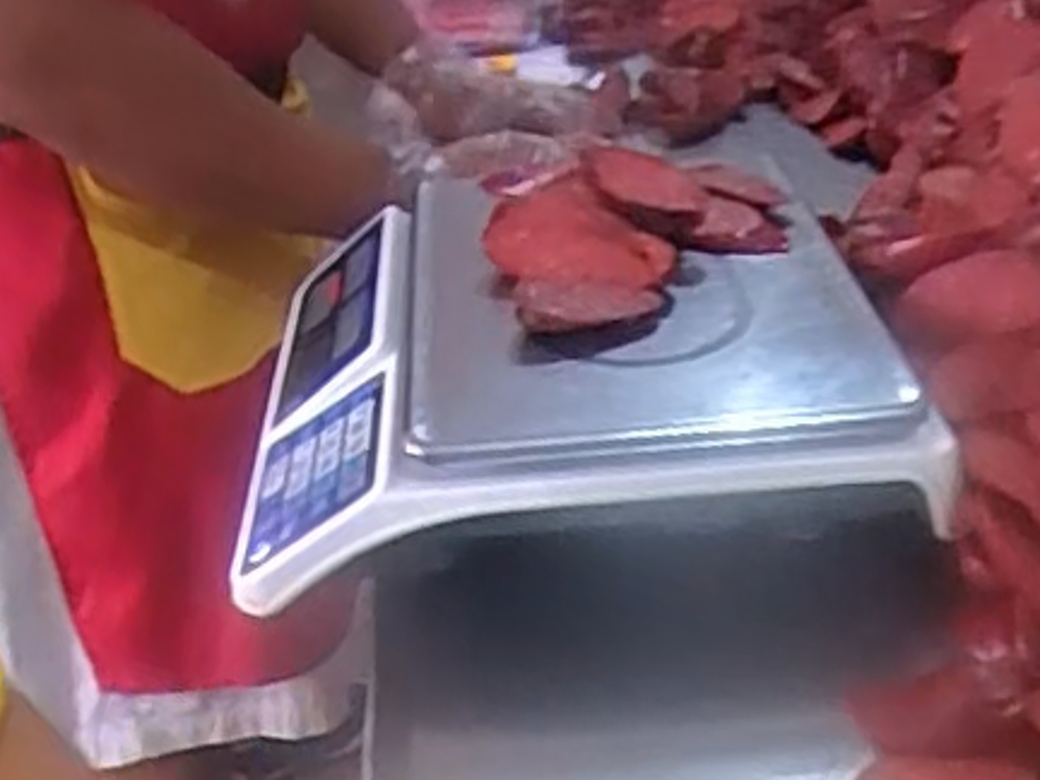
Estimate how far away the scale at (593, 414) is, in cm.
73.7
